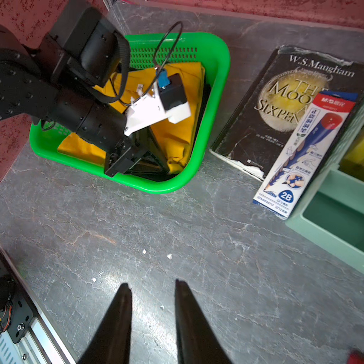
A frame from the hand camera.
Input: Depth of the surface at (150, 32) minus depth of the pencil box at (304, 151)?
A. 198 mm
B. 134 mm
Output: A.
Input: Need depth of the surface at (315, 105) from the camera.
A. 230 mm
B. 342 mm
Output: B.
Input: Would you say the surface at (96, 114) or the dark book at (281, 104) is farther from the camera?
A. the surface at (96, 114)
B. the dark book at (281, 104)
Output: B.
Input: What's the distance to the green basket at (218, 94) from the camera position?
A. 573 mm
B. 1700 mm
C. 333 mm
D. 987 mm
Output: C.
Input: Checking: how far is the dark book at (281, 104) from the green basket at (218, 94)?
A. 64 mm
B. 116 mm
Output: B.
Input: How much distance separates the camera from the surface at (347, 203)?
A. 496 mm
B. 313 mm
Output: B.
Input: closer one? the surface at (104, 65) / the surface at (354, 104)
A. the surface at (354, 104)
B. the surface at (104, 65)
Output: B.
